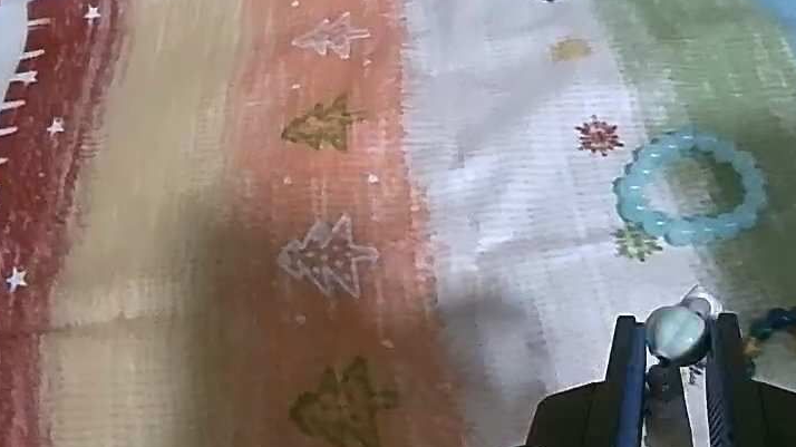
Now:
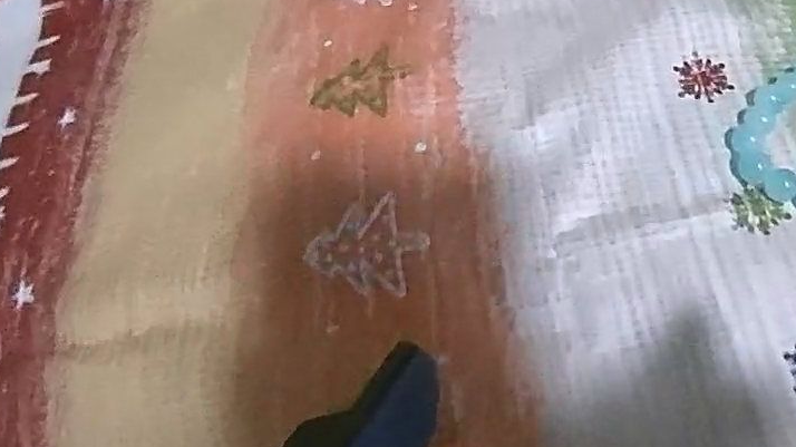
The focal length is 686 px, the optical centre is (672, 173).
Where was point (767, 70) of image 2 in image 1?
[651, 133]
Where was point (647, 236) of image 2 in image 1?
[549, 259]
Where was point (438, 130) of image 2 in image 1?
[387, 166]
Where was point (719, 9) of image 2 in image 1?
[617, 81]
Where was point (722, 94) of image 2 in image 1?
[614, 150]
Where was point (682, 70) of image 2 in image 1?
[583, 130]
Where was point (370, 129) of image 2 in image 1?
[332, 162]
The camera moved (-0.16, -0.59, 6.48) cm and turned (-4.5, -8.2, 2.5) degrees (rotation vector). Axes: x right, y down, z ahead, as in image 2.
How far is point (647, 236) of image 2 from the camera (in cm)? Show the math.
In image 1: (549, 259)
Lens distortion: small
With the camera's turn undone = (549, 259) rotated by (4.5, 8.2, -2.5) degrees = (652, 207)
Parallax in y = 207 − 236 = -29 px
Pixels from centre = 207 − 173 = 34 px
Depth = (focal length × move down − pixels from centre × move ahead) ÷ parallax = (686 × (-0.59) − 34 × 6.48) ÷ (-29) = (-404.74 − 220.32) ÷ (-29) = -625.06 ÷ (-29) = 21.6 cm
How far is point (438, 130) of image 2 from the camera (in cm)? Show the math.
In image 1: (387, 166)
Lens distortion: too large to triangulate
Depth ≈ 23.9 cm
